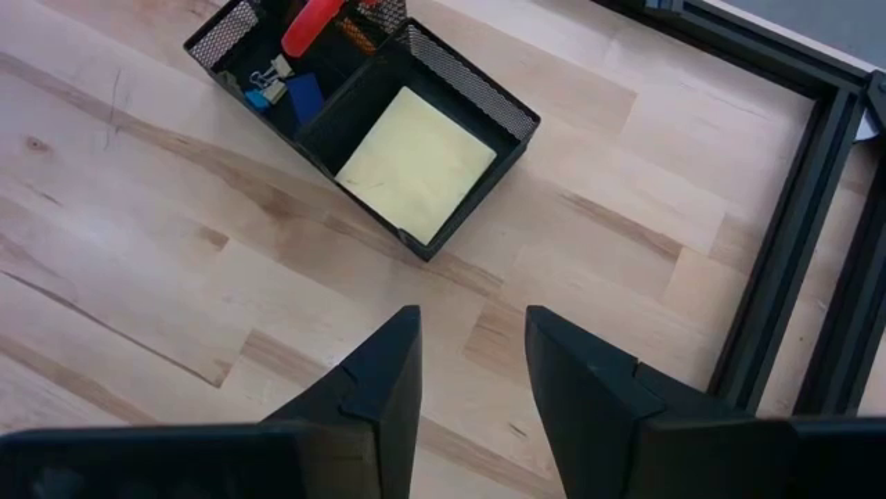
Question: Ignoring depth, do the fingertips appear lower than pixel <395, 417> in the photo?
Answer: no

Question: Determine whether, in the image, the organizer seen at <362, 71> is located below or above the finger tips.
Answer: above

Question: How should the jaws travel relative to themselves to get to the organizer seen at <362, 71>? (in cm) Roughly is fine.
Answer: left: 6 cm, up: 6 cm, forward: 20 cm

